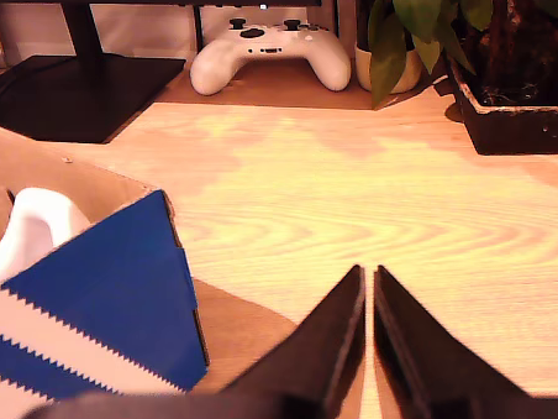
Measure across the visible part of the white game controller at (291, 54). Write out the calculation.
Real size ≈ 14.9 cm
Edges: (196, 57), (345, 53)
Size in the image = √((345 - 196)² + (57 - 53)²) = 149 px
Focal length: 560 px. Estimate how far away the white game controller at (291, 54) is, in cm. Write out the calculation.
Depth = focal length · real size / size in the image = 560 · 14.9 / 149 = 56.0 cm
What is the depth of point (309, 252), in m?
0.352
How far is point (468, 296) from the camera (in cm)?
31.7
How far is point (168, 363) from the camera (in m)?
0.253
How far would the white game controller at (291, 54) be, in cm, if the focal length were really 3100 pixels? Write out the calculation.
Depth = focal length · real size / size in the image = 3100 · 14.9 / 149 = 310.0 cm
